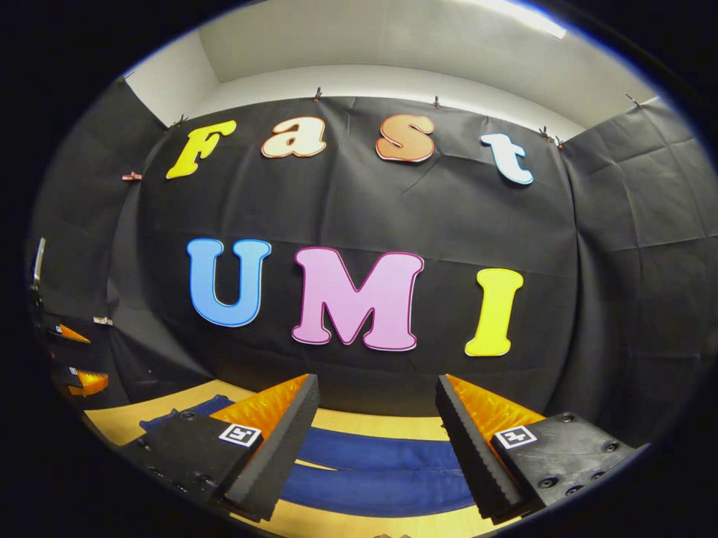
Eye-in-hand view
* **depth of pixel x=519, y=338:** 561 mm
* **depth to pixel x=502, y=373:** 555 mm
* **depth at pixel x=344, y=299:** 609 mm
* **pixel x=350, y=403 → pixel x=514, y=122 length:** 1350 mm
